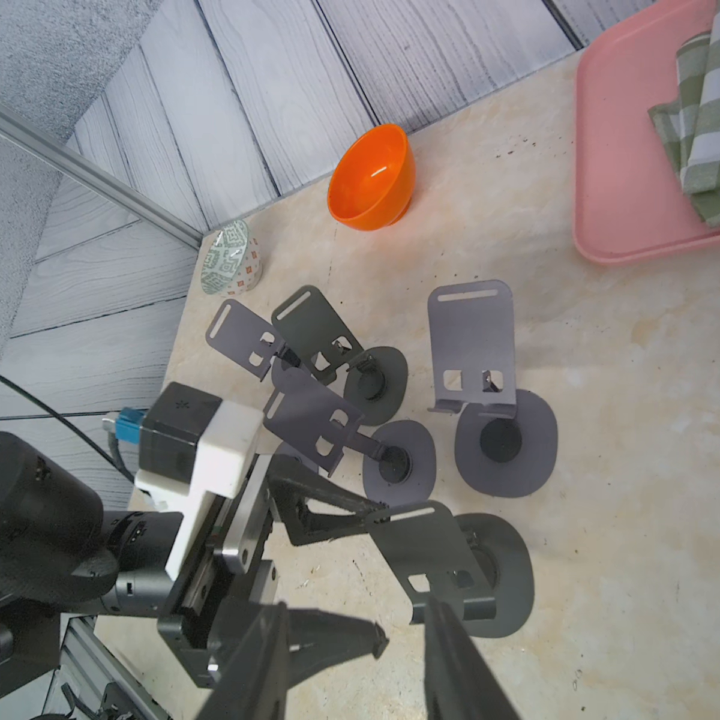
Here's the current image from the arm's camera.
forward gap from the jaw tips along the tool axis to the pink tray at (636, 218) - 11in
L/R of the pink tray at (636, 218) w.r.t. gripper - Right
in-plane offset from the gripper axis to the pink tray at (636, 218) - 8in right; 2in up
